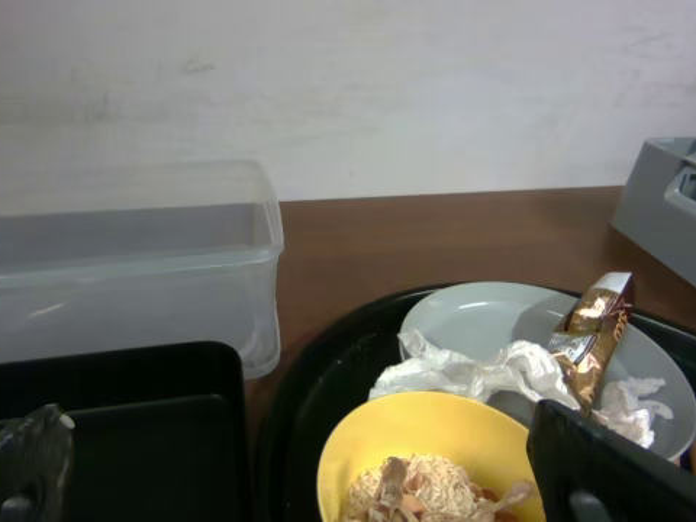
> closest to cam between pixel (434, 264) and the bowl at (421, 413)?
Out of pixel (434, 264) and the bowl at (421, 413), closest to the camera is the bowl at (421, 413).
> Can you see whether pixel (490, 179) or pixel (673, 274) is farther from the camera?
Of pixel (490, 179) and pixel (673, 274), the one farther from the camera is pixel (490, 179).
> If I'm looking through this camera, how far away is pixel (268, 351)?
Pixel (268, 351) appears at a camera distance of 351 millimeters.
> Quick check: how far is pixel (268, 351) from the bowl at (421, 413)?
Pixel (268, 351) and the bowl at (421, 413) are 134 millimeters apart.
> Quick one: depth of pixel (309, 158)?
The photo places pixel (309, 158) at a depth of 600 millimeters.
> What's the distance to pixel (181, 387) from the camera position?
Pixel (181, 387) has a depth from the camera of 309 millimeters.
